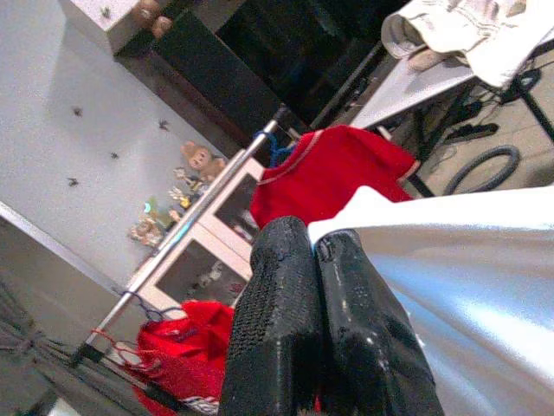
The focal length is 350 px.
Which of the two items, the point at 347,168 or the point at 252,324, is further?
the point at 347,168

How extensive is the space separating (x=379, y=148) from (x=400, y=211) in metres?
0.835

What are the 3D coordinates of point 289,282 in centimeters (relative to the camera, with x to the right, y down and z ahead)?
(0.2, 1.3, 6.4)

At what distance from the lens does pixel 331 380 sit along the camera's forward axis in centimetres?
6.1

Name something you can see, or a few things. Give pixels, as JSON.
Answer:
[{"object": "metal rail", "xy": [202, 207]}]

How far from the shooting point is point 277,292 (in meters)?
0.062

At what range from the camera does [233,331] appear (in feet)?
0.209

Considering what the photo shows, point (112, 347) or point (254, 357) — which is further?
point (112, 347)

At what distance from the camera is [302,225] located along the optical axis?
87mm

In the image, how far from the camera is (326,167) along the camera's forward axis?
35.81 inches

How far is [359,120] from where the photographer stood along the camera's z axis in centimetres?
100.6

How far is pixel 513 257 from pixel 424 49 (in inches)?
35.16

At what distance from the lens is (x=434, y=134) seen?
3.321ft

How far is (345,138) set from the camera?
879 mm

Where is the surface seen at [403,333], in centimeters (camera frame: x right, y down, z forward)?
(2.2, 2.2, 6.2)

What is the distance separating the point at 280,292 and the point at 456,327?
0.187 ft

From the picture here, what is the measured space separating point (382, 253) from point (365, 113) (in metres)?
0.996

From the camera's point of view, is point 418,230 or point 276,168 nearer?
point 418,230
